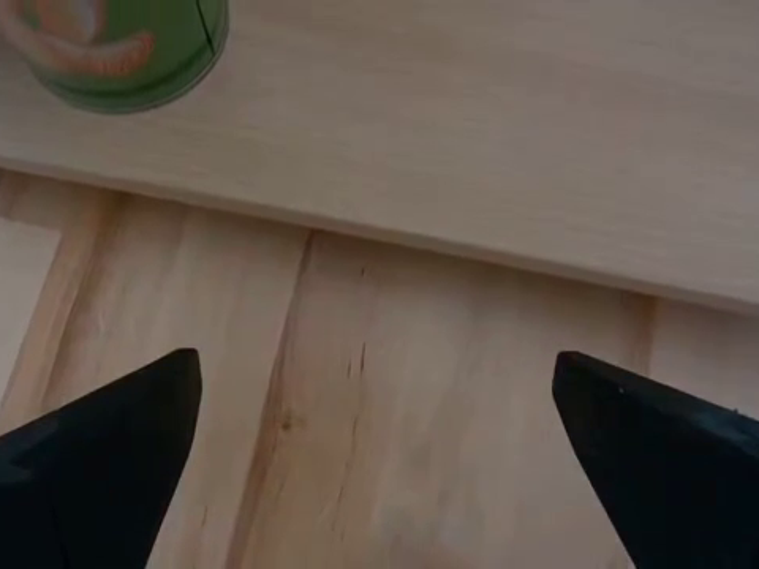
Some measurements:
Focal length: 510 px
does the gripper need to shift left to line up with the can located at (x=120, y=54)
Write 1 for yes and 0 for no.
1
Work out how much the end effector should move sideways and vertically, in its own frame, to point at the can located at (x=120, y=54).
7.2 cm to the left, 6.9 cm up
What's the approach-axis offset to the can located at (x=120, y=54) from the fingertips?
6.0 cm
